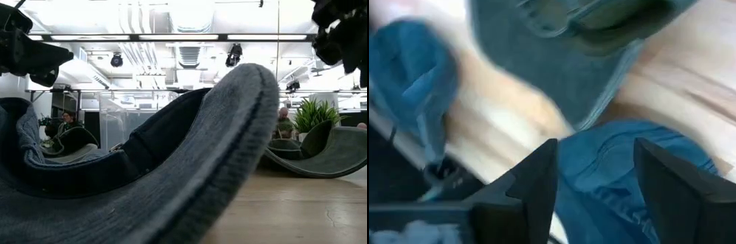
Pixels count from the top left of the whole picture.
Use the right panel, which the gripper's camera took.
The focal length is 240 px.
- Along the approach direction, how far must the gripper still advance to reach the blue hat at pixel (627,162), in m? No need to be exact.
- About 0.10 m.
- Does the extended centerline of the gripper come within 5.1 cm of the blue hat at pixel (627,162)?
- No.
